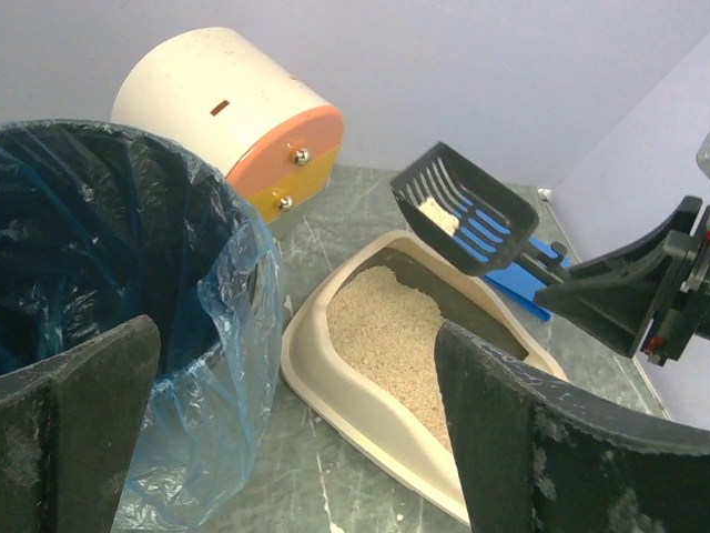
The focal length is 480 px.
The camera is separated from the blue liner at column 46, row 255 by 41.4 centimeters.
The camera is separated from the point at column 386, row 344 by 66.1 centimeters.
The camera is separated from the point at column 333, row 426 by 58.0 centimeters.
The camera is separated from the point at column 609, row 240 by 97.1 centimeters.
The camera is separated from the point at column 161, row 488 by 26.6 centimeters.
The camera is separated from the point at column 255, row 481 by 51.2 centimeters.
